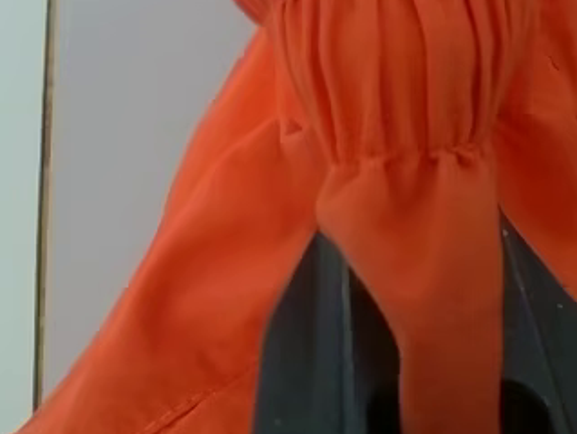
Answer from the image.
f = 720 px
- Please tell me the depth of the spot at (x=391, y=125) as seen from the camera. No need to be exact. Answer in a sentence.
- From the viewpoint of this photo, the spot at (x=391, y=125) is 7 cm away.
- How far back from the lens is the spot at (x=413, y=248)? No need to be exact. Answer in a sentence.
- From where the picture was taken, the spot at (x=413, y=248) is about 7 cm away.
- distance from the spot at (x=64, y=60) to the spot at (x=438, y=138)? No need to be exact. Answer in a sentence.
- The vector from the spot at (x=64, y=60) to the spot at (x=438, y=138) has a length of 32 cm.
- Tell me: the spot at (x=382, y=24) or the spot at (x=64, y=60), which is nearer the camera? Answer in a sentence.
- Checking the spot at (x=382, y=24) against the spot at (x=64, y=60), the one with less depth is the spot at (x=382, y=24).
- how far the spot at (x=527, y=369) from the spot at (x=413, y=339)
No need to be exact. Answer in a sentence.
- The spot at (x=413, y=339) lies at a distance from the spot at (x=527, y=369) of about 1 cm.
